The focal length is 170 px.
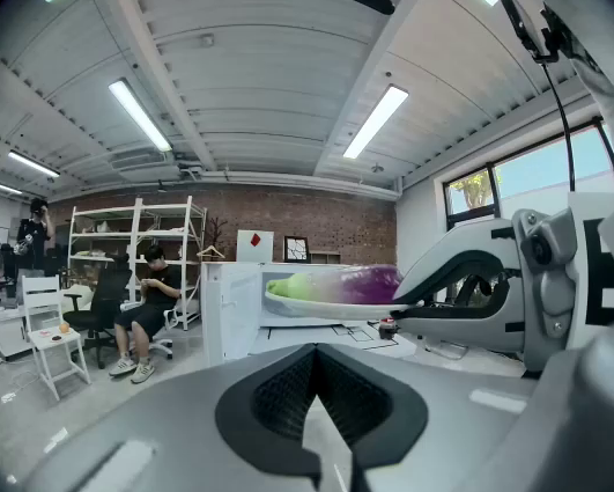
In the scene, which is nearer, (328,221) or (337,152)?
(337,152)

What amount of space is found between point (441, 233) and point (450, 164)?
1.189 meters

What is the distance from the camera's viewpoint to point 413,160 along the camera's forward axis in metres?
2.737

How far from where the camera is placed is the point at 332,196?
3575 millimetres

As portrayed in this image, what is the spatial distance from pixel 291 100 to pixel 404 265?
351.4cm

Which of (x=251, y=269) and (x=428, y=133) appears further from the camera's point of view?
(x=428, y=133)

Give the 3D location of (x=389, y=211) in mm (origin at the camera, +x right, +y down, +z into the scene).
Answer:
(1864, -822, 3739)

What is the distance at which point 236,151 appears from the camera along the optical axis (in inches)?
106.81

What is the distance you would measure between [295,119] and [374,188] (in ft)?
6.804

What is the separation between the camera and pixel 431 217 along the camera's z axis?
2.740 m

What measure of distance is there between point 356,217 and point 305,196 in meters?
1.151

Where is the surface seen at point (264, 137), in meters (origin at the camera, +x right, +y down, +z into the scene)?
(-0.648, -1.627, 2.399)

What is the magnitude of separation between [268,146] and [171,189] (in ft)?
6.834

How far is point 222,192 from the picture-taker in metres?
3.164

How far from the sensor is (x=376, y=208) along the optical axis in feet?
12.132

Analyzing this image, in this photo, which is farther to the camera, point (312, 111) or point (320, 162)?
point (320, 162)

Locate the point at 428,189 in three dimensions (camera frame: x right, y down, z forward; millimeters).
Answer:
(2250, -1111, 2803)

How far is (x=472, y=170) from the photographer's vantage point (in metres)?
2.092

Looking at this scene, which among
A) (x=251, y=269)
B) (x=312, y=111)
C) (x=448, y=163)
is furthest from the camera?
(x=448, y=163)

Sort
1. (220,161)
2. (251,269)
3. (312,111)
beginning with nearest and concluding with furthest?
(251,269) → (312,111) → (220,161)

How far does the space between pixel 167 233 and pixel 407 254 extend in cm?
436.3

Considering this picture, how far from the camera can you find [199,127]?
205.9 centimetres

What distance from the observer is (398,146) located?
245.0 cm
